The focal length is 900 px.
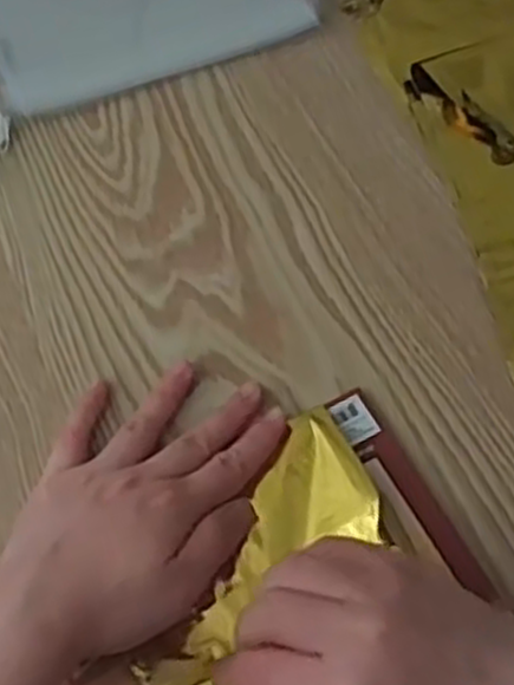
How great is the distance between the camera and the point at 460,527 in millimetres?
424

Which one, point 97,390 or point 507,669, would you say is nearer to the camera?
point 507,669

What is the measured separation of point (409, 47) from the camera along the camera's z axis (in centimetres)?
56.9

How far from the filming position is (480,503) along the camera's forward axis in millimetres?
431

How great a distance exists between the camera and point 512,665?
353mm

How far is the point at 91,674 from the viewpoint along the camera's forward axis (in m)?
0.39

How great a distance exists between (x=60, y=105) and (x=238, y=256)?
158 mm

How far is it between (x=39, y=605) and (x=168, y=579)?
2.02 inches

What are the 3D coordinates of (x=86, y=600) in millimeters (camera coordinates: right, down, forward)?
(-65, 97, 357)

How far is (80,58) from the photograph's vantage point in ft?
1.85

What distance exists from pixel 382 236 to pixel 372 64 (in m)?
0.14

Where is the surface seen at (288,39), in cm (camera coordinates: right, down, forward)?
(2.1, -20.1, 57.8)

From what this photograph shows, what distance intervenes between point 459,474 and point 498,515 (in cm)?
2.5

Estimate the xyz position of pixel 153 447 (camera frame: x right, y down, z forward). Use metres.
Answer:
(-0.049, 0.048, 0.429)

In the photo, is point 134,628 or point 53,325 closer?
point 134,628

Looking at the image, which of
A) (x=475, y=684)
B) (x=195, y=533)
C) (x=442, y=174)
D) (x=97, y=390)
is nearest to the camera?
(x=475, y=684)

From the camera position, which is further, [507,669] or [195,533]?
[195,533]

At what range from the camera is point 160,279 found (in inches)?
19.22

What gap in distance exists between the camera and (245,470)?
421 millimetres

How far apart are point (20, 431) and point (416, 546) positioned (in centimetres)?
19.4

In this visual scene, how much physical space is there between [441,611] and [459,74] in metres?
0.34

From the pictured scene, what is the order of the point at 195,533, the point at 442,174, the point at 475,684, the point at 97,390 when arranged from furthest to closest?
1. the point at 442,174
2. the point at 97,390
3. the point at 195,533
4. the point at 475,684

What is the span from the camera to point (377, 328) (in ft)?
1.56
